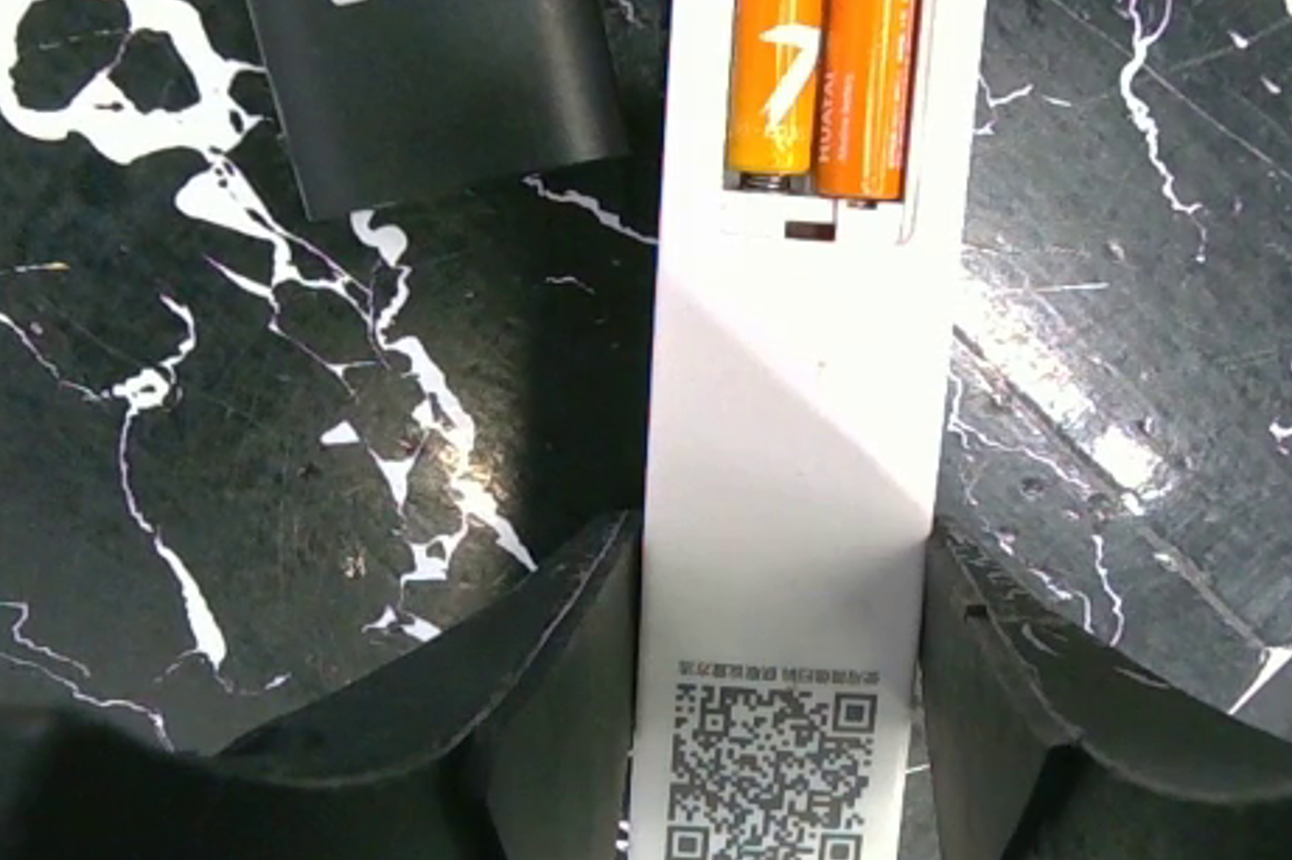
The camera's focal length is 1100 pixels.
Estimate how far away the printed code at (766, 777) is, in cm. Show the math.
Real size ≈ 2.4 cm
Endpoints: (670, 773), (866, 782)
Size in pixels = √((866 - 670)² + (782 - 773)²) = 196 px
Distance = focal length × real size / size in pixels = 1100 × 2.4 / 196 = 13.5 cm
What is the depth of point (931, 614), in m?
0.128
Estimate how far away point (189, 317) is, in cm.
14.1
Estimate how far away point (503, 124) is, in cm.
12.6
